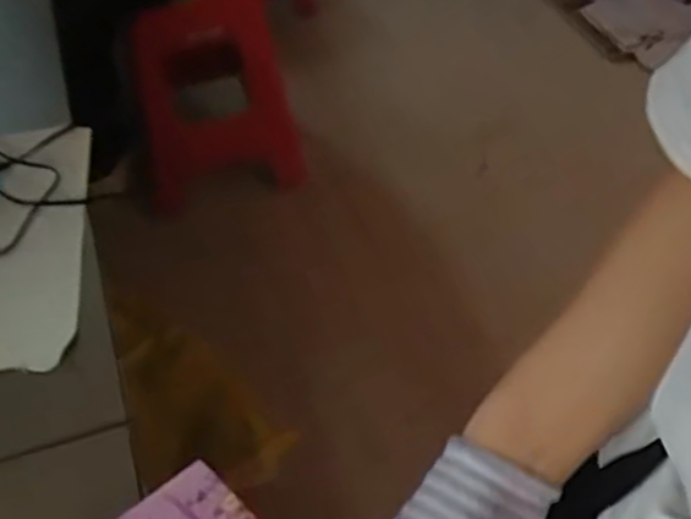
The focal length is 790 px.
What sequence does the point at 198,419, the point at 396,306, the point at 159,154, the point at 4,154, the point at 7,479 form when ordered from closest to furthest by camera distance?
the point at 7,479 < the point at 4,154 < the point at 198,419 < the point at 159,154 < the point at 396,306

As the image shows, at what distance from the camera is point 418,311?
2229 mm

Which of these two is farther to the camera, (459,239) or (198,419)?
(459,239)

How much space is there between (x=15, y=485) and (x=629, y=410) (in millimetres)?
448

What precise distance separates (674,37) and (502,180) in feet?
2.338

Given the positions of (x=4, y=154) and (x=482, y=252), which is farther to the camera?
(x=482, y=252)

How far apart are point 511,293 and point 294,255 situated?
69.0 centimetres

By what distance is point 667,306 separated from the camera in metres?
0.375

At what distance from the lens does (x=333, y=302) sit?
2.170m

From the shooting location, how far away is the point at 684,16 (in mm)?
2444

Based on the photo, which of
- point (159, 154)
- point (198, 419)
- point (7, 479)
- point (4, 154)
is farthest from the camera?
point (159, 154)

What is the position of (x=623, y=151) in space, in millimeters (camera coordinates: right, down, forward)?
(784, -306, 2266)

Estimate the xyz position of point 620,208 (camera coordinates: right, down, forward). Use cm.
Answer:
(80.2, -14.8, 233.8)

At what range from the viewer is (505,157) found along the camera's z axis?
7.166 feet

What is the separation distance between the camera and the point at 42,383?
63.0 centimetres

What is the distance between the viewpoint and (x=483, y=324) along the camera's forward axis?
2340 mm

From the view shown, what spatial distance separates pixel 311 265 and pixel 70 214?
1.347 metres

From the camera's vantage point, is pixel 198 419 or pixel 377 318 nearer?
pixel 198 419

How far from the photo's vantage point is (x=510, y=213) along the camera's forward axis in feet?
7.442

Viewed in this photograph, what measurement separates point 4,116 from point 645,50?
188.6 cm

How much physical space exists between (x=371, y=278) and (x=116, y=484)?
158.1 centimetres

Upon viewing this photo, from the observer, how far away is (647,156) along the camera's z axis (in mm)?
2280

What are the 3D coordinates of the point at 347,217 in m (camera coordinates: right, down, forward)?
(0.006, -0.113, 2.100)
